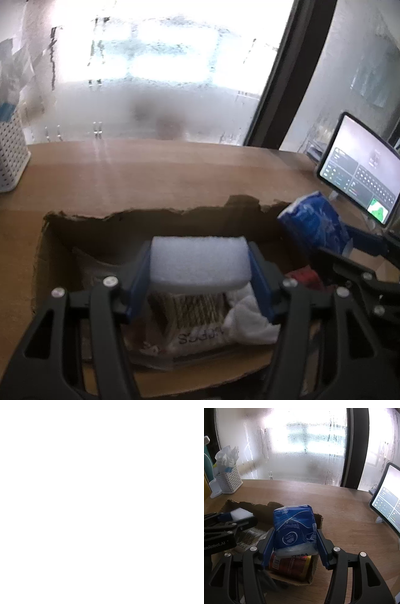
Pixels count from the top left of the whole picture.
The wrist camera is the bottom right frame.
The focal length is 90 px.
From where this photo was taken, how far away is the blue Vinda tissue pack near (x=295, y=524)?
11.6 cm or so.
Determine whether the surface at (x=276, y=569) or the surface at (x=325, y=510) is closer to the camera.
The surface at (x=276, y=569) is closer to the camera.
how much farther is the surface at (x=293, y=467) compared to the surface at (x=219, y=521)
That's about 27.6 cm.
which one is more distant the surface at (x=338, y=483) or the surface at (x=251, y=511)
The surface at (x=338, y=483) is deeper.
